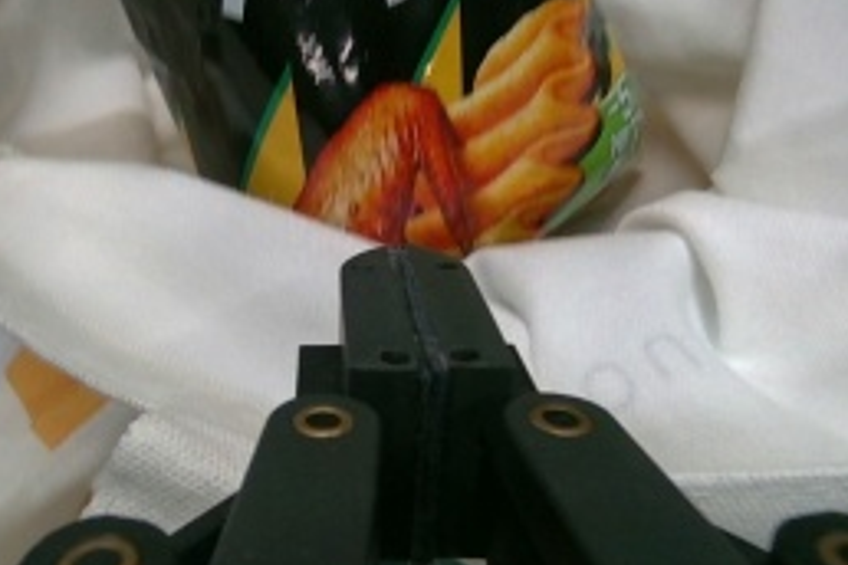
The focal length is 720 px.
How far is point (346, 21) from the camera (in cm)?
16.0
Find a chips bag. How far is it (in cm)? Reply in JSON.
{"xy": [366, 24], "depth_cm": 16.1}
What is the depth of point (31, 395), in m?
0.211
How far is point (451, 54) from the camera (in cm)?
16.7
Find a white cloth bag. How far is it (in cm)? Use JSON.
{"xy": [741, 356], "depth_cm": 11.3}
